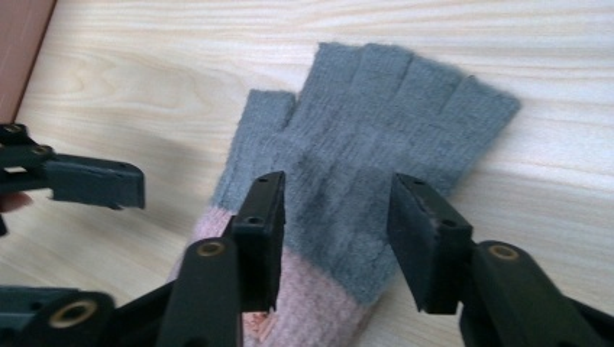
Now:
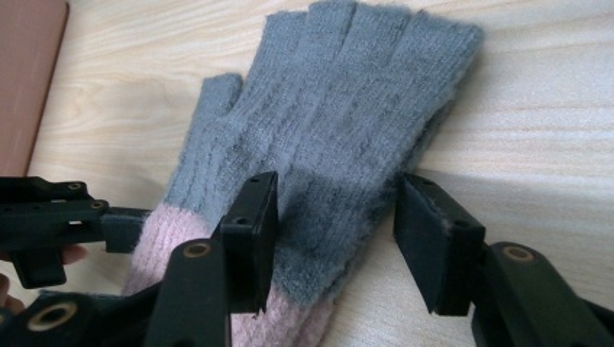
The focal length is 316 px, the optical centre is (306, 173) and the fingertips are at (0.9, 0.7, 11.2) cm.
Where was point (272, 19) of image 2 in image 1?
[326, 48]
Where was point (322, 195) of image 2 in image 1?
[383, 216]
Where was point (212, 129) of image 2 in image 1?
[269, 143]
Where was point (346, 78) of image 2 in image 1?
[403, 119]
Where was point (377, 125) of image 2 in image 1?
[433, 164]
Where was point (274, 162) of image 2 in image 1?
[334, 181]
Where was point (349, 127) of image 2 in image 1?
[407, 162]
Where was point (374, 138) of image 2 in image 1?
[431, 174]
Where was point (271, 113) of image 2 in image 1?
[331, 137]
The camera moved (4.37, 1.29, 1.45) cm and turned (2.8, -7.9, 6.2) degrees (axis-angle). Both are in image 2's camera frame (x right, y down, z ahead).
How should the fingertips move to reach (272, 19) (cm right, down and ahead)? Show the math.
In image 1: (326, 48)
Lens distortion: small
Corrected for the turn = (326, 48) rotated by (-2.8, 7.9, -6.2) degrees = (357, 60)
Disparity in x = 357 - 272 = 85 px
Pixels from centre = 357 - 306 = 51 px
Depth = (focal length × move right - pixels from centre × move ahead) / disparity = (316 × 4.37 - 51 × 1.45) / 85 = (1380.92 - 73.95) / 85 = 1306.97 / 85 = 15.4 cm
Right of the camera = (x - centre x) × depth / focal length = (272 - 306) × 15.4 / 316 = -1.7 cm
Down from the camera = (y - centre y) × depth / focal length = (19 - 173) × 15.4 / 316 = -7.5 cm
Offset = (right, down, depth) - fingertips = (-1.7, -7.5, 15.4) - (0.9, 0.7, 11.2) = (-2.6, -8.2, 4.2) cm
Between the fingers? no
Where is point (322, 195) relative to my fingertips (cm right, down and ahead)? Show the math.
In image 1: (383, 216)
Lens distortion: small
Corrected for the turn = (383, 216) rotated by (-2.8, 7.9, -6.2) degrees = (437, 223)
Disparity in x = 437 - 322 = 115 px
Pixels from centre = 437 - 306 = 131 px
Depth = (focal length × move right - pixels from centre × move ahead) / disparity = (316 × 4.37 - 131 × 1.45) / 115 = (1380.92 - 189.95) / 115 = 1190.97 / 115 = 10.4 cm
Right of the camera = (x - centre x) × depth / focal length = (322 - 306) × 10.4 / 316 = 0.5 cm
Down from the camera = (y - centre y) × depth / focal length = (195 - 173) × 10.4 / 316 = 0.7 cm
Offset = (right, down, depth) - fingertips = (0.5, 0.7, 10.4) - (0.9, 0.7, 11.2) = (-0.4, 0.0, -0.8) cm
Between the fingers? yes
